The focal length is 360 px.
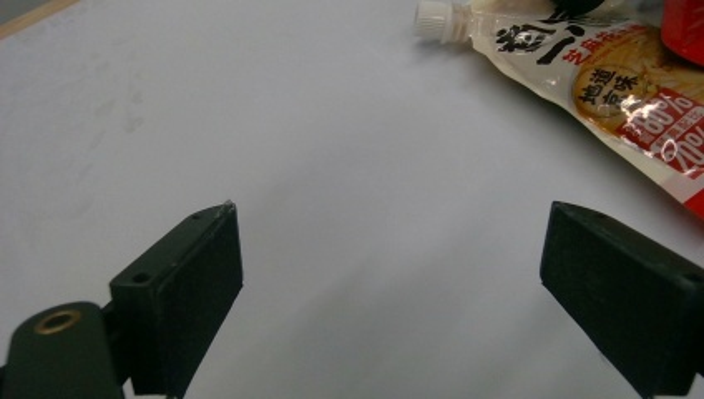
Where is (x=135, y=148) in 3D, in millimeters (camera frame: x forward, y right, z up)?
(197, -119, 28)

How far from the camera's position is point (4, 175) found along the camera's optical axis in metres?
0.204

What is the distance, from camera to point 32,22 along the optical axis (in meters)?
0.293

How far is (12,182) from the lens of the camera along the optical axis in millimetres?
200

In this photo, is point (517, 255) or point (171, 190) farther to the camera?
point (171, 190)

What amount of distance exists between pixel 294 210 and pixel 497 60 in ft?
0.387

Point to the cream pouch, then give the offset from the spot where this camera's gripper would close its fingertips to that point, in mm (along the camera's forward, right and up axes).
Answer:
[598, 75], offset (32, 91, 58)

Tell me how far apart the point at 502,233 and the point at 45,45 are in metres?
0.344

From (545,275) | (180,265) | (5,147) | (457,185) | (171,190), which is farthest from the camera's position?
(5,147)

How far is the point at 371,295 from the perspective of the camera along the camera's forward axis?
13.4 cm

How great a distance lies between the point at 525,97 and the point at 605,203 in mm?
61

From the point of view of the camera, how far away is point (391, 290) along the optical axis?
0.133 m

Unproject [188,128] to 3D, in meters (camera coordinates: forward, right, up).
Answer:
(0.198, -0.090, 0.039)

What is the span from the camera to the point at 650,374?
0.213 feet

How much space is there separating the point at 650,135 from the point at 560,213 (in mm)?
79

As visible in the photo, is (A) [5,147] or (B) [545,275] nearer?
(B) [545,275]

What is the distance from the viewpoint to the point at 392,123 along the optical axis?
173mm

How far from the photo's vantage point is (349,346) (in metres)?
0.126
